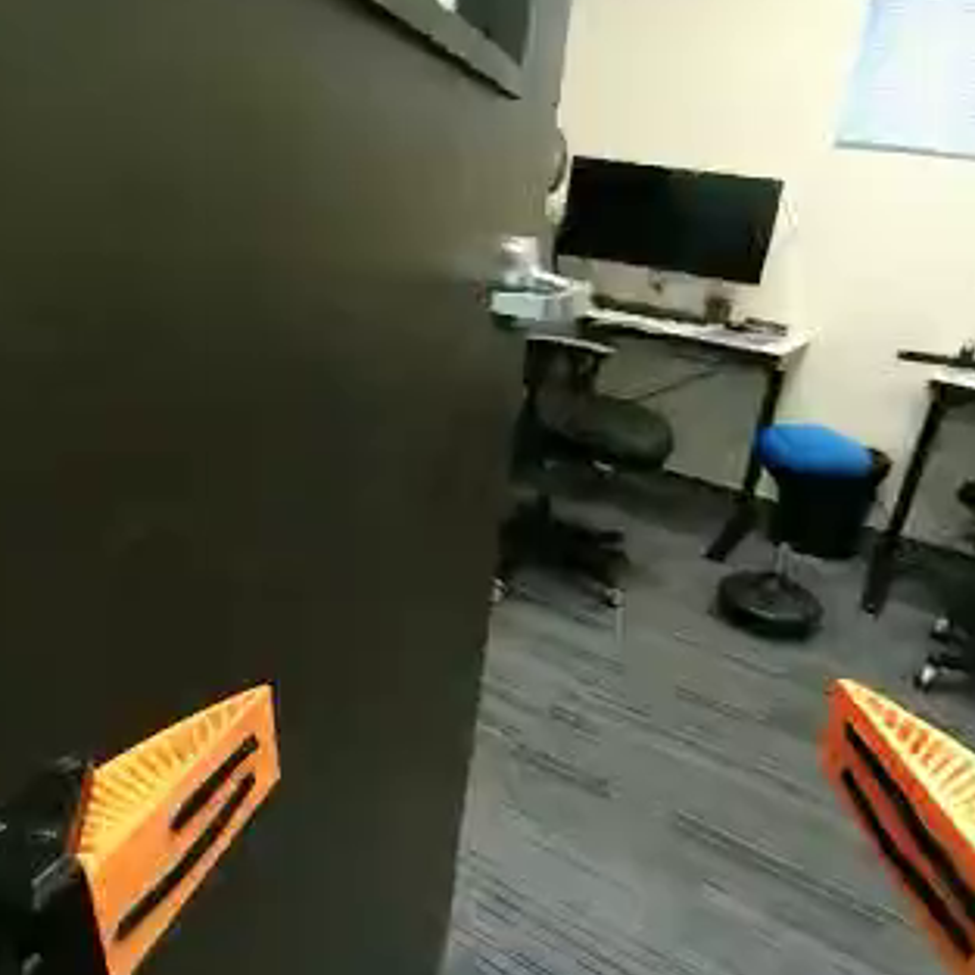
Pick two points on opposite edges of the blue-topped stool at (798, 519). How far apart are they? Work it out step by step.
Real size ≈ 62.5 cm
Edges: (756, 630), (833, 429)
Size in the image = √((833 − 756)² + (630 − 429)²) = 215 px
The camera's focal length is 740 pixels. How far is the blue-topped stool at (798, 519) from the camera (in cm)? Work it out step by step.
Depth = focal length × real size ÷ size in the image = 740 × 62.5 ÷ 215 = 215.1 cm
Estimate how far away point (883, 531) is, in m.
2.950
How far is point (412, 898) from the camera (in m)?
0.817
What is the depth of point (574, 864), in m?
1.354
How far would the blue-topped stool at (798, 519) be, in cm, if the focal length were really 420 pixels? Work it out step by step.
Depth = focal length × real size ÷ size in the image = 420 × 62.5 ÷ 215 = 122.1 cm
